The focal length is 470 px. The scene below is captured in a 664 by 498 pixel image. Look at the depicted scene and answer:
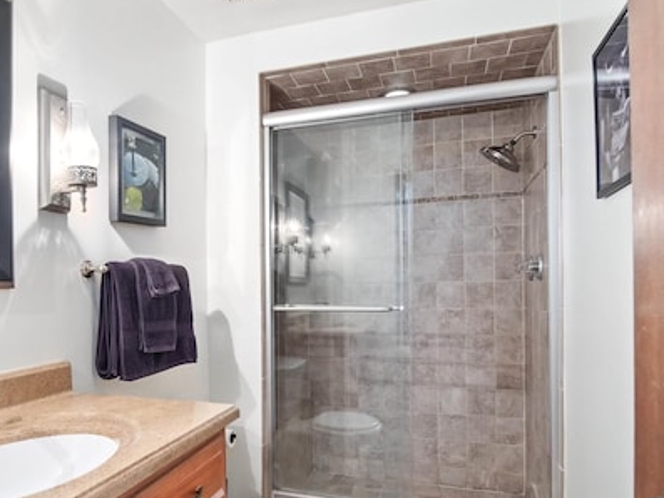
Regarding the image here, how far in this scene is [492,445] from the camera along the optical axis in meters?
2.57

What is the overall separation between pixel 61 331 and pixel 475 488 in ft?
7.37

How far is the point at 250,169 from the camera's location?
7.26ft

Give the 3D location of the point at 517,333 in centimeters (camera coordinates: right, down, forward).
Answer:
(96, 46, 261)

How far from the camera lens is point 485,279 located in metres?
2.66

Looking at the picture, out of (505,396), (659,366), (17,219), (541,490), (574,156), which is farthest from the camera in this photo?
(505,396)

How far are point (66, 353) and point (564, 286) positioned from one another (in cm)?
175

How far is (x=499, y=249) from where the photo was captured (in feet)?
8.70

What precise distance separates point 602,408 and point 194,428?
3.77 feet

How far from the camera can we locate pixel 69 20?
1433 mm

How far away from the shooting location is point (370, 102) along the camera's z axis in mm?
2194

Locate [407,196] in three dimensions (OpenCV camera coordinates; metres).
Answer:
(0.34, -0.24, 2.38)

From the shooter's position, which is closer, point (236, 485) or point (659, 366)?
point (659, 366)

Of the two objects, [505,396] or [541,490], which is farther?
[505,396]

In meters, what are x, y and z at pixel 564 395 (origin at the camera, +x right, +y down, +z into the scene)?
(0.86, 0.56, 1.86)

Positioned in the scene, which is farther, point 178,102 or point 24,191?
point 178,102

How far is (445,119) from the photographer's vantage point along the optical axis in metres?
2.77

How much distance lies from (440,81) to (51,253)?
6.30ft

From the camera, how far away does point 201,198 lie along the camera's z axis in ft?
7.19

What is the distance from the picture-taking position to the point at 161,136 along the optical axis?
1.84 m

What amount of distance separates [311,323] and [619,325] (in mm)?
1407

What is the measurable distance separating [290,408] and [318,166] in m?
1.21

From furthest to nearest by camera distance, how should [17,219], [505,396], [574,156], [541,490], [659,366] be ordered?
[505,396] > [541,490] > [574,156] > [17,219] > [659,366]
